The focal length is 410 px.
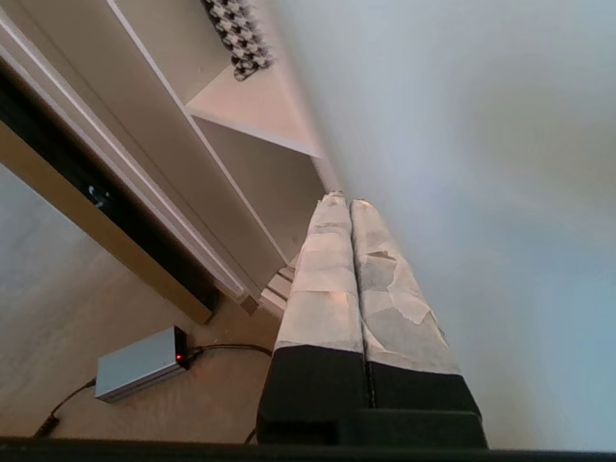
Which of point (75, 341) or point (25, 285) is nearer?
point (75, 341)

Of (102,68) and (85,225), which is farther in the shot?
(85,225)

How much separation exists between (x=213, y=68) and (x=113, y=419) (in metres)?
0.841

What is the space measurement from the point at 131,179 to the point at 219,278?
0.364m

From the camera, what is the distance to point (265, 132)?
538 mm

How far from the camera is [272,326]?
1.002 metres

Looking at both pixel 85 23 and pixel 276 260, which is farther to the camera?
pixel 276 260

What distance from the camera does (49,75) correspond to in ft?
1.822

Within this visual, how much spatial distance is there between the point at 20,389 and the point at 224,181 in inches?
35.87

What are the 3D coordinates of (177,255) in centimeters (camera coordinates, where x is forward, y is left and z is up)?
(100.6, 32.0, -5.9)

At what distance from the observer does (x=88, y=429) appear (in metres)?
0.988

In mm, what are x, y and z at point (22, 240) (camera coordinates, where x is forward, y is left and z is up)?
(1636, 1146, -37)

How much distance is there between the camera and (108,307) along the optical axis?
1221mm

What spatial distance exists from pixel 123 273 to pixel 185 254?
416 millimetres

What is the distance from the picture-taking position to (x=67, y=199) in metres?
0.699

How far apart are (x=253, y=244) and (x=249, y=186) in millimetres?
145

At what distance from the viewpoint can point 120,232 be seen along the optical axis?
31.27 inches

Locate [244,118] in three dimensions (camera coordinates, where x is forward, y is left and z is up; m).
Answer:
(0.568, 0.088, 0.155)

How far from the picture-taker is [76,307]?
1.270m

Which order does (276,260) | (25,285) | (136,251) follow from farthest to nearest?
1. (25,285)
2. (276,260)
3. (136,251)

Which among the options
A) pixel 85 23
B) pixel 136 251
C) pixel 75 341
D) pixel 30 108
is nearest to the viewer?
pixel 85 23

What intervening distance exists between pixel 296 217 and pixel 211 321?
1.194 ft

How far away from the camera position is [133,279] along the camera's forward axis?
49.46 inches
